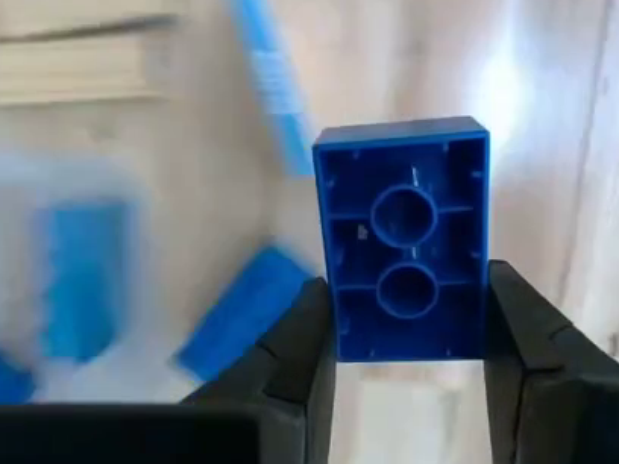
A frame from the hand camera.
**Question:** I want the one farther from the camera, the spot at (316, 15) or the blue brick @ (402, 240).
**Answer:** The spot at (316, 15)

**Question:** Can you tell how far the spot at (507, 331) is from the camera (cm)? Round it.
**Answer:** Approximately 8 centimetres

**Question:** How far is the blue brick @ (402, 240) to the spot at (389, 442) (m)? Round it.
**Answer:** Approximately 0.16 metres

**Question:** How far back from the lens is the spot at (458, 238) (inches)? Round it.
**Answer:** Approximately 3 inches

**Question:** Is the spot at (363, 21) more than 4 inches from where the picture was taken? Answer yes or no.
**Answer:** Yes

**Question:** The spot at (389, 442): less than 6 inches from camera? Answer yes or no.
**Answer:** No

